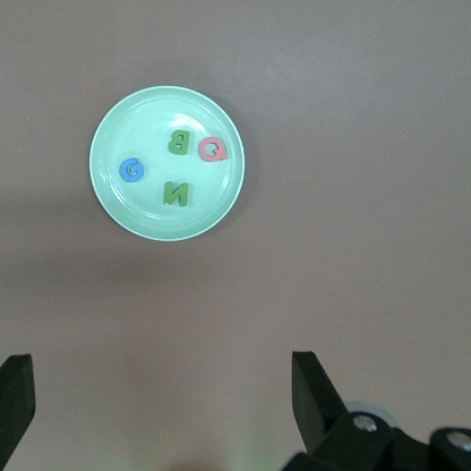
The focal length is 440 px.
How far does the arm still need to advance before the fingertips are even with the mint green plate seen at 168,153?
16.8 in
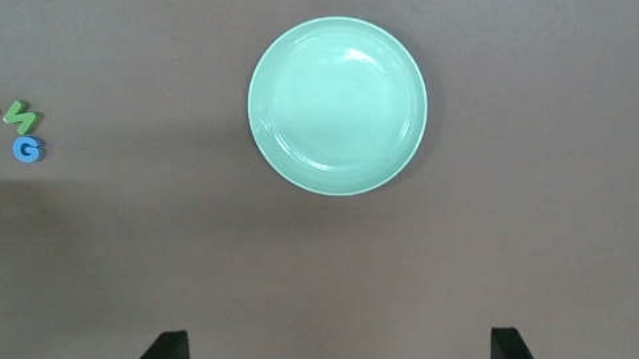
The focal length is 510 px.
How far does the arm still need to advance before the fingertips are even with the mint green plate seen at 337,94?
17.0 in
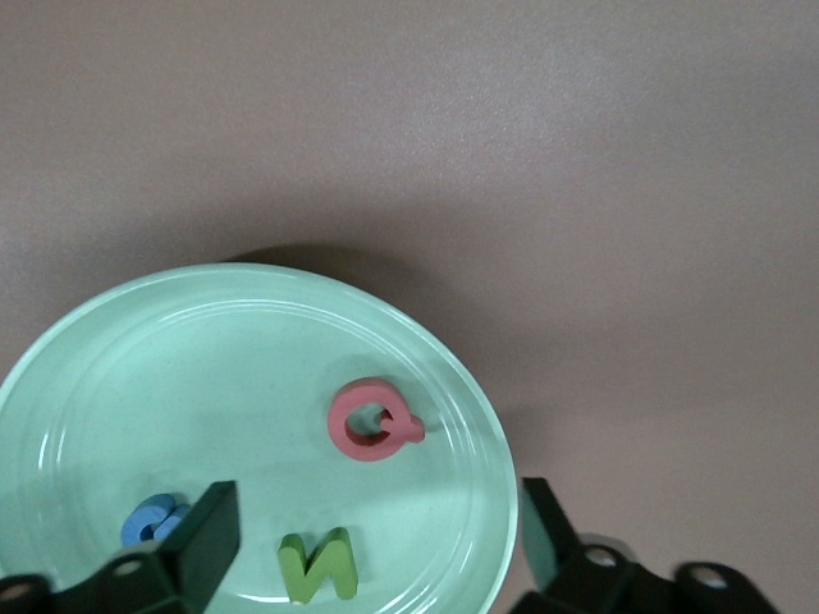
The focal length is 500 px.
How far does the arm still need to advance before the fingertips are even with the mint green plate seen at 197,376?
1.3 in
